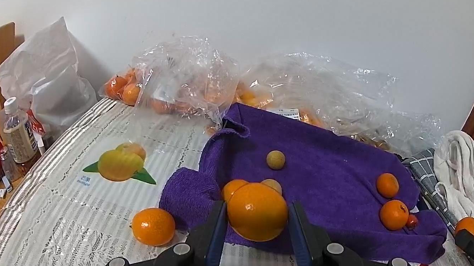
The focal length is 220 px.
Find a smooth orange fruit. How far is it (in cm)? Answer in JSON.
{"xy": [257, 218], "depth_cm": 10.5}
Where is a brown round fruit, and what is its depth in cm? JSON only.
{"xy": [275, 159], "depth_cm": 27.2}
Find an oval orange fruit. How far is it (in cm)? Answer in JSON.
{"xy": [153, 226], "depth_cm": 14.8}
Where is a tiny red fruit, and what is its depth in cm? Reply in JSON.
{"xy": [411, 221], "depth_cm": 24.7}
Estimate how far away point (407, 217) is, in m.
0.23
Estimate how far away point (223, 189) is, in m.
0.20
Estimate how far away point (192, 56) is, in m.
0.31
